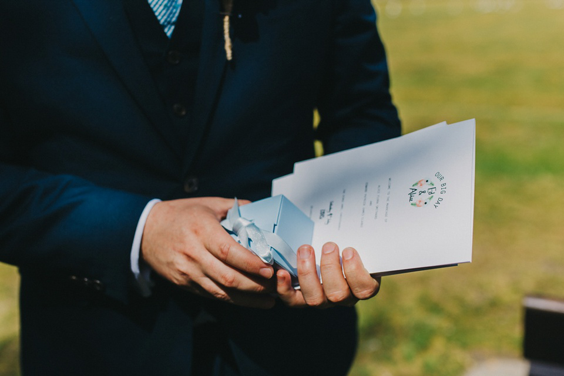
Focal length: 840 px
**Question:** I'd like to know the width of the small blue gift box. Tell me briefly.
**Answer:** The small blue gift box: about 5.2 cm.

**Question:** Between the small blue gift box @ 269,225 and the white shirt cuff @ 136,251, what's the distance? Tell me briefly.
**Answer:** Best guess: 12.3 cm.

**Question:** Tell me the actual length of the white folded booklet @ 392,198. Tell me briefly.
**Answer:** 18.3 cm end to end.

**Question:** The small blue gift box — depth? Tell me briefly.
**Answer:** Close to 68.9 cm.

